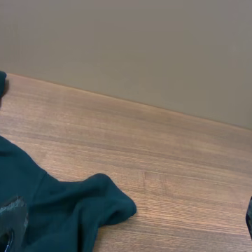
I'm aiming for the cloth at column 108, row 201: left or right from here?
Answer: I'd say left.
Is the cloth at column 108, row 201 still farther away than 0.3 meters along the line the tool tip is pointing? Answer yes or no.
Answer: no
